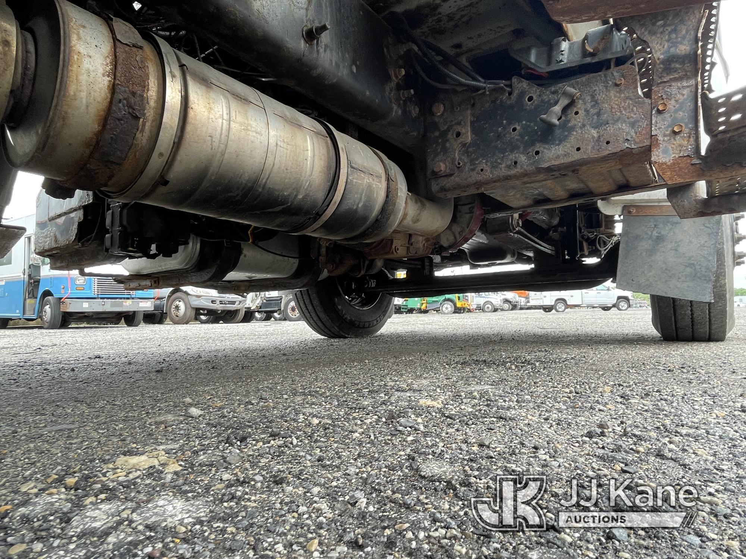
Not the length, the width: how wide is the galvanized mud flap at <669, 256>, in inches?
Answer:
It's about 10.5 inches across.
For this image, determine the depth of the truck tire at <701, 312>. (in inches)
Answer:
About 62.5 inches from the camera.
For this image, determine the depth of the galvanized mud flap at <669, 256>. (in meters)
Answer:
It's about 1.414 meters away.
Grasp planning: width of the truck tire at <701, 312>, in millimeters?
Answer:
276 millimeters, roughly.
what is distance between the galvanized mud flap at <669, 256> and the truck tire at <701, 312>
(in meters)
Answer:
I'd say 0.311 meters.
